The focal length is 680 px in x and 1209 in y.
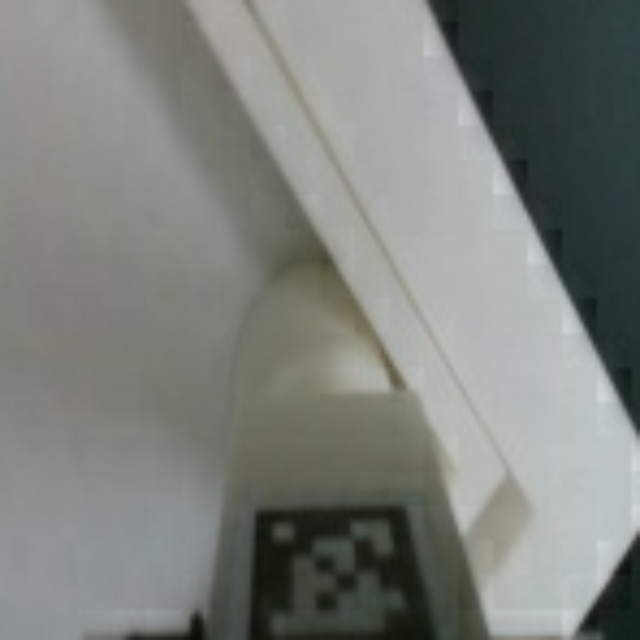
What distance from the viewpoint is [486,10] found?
0.142 metres

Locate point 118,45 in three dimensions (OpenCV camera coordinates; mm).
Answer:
(-37, -28, 124)

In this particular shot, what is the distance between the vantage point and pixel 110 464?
0.458 feet

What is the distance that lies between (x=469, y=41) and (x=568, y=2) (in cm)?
2.1

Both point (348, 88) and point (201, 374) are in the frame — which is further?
point (201, 374)

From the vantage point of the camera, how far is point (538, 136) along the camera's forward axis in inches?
5.88

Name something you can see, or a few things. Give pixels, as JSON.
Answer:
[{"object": "leg", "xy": [339, 564]}]

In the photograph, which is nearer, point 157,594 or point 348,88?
point 348,88

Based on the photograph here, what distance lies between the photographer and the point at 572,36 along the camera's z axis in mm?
146

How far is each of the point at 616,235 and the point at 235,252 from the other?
8.6cm

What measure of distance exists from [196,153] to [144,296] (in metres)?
0.019

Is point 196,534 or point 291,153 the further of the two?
point 196,534

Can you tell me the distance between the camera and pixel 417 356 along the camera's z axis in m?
0.121

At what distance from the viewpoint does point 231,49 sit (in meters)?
0.105

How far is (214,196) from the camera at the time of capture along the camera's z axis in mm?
132

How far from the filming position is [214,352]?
13.8 cm

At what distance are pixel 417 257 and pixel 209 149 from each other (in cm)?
4.2

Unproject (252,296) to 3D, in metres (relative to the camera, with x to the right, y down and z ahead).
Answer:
(-0.013, -0.003, 0.136)
